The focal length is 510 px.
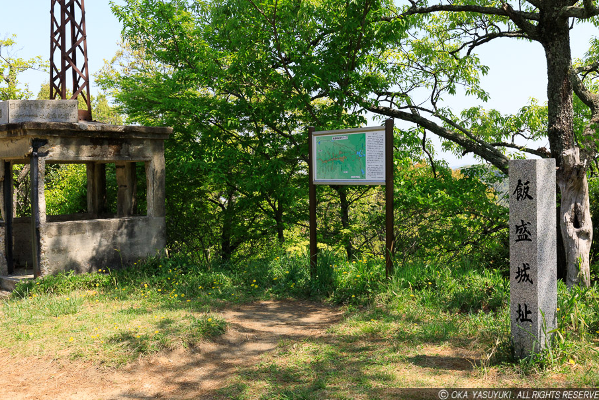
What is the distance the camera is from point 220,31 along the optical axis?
36.5 feet

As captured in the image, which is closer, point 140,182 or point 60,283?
point 60,283

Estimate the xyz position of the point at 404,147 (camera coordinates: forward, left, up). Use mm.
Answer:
(10384, -2156, 1084)

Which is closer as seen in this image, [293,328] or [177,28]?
[293,328]

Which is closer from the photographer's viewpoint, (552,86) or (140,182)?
(552,86)

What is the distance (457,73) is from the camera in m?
11.4

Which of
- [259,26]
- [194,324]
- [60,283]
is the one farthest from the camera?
[259,26]

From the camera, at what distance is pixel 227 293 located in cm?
745

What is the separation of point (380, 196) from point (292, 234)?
2.35 metres

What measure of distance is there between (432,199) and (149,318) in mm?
5706

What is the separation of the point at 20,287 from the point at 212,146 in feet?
14.0

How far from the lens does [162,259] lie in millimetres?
8877

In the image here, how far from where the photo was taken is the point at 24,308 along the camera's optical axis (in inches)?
270

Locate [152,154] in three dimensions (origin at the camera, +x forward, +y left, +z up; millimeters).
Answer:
(8989, 2606, 805)

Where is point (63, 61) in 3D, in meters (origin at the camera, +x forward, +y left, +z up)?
(8.79, 4.08, 2.39)

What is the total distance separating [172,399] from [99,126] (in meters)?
5.16

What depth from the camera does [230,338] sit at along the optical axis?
5666 millimetres

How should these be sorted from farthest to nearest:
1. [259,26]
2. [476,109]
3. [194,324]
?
[476,109]
[259,26]
[194,324]

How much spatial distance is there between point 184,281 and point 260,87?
14.0ft

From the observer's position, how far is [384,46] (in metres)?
9.86

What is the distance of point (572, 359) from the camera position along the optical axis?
440 centimetres

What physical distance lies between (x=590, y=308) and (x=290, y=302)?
3715mm

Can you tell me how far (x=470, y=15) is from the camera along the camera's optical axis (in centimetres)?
1112
